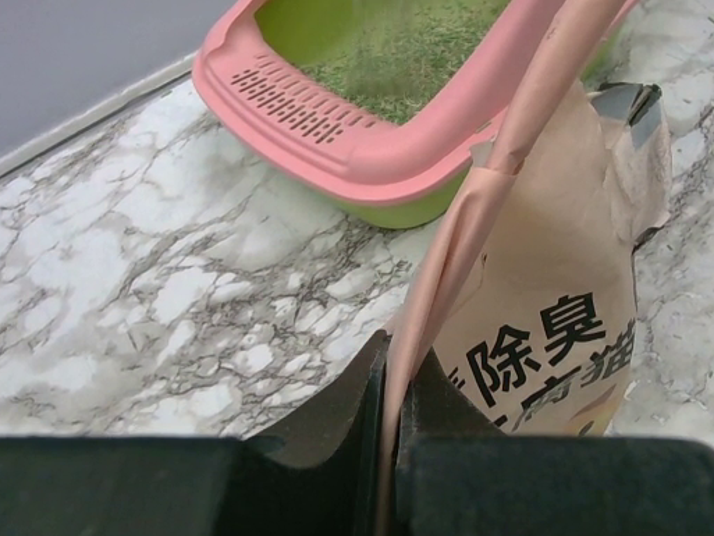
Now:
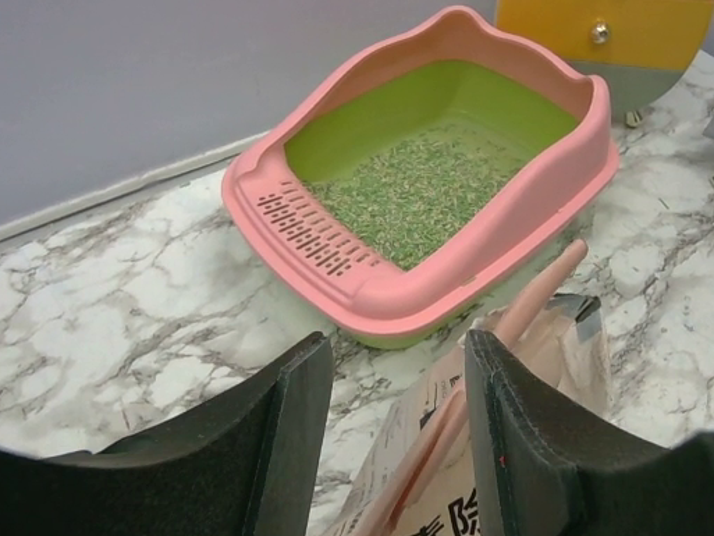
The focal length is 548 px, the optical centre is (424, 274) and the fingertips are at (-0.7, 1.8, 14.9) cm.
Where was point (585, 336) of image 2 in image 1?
[641, 139]
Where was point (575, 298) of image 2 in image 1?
[627, 90]
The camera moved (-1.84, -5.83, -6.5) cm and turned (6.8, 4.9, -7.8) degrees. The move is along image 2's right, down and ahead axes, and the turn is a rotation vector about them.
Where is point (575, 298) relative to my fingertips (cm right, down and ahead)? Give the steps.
Match in image 1: (627, 90)
Lens distortion: small
With the camera's turn undone = (627, 90) rotated by (-6.8, -4.9, 7.8) degrees = (588, 188)
Disparity in y = 188 - 298 = -110 px
Pixels from centre = 188 - 274 = -86 px
Depth = (focal length * move down - pixels from centre * move ahead) / disparity = (548 * (-5.83) - (-86) * (-6.5)) / (-110) = (-3194.84 - 559) / (-110) = -3753.84 / (-110) = 34.1 cm
Right of the camera = (x - centre x) * depth / focal length = (575 - 424) * 34.1 / 548 = 9.4 cm
Down from the camera = (y - centre y) * depth / focal length = (298 - 274) * 34.1 / 548 = 1.5 cm
Offset = (right, down, depth) - fingertips = (9.4, 1.5, 34.1) - (-0.7, 1.8, 14.9) = (10.1, -0.3, 19.2) cm
Would the fingertips close on that exact spot? no
